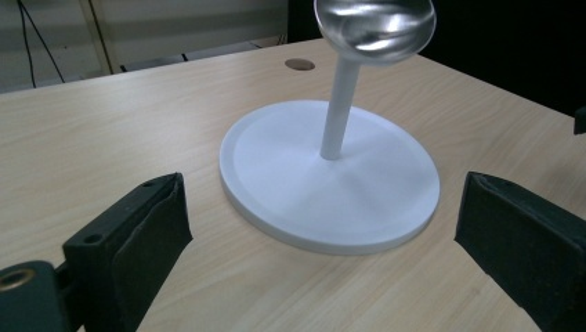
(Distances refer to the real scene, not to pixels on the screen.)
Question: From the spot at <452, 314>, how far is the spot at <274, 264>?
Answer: 12.2 cm

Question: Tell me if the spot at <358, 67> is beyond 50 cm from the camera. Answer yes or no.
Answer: no

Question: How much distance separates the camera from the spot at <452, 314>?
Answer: 19.5 cm

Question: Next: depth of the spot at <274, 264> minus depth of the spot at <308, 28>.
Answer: -116.4 cm

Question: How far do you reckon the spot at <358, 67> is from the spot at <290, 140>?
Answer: 10.3 cm

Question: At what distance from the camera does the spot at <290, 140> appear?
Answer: 30.3 cm

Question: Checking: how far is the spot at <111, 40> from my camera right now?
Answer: 124.8 cm

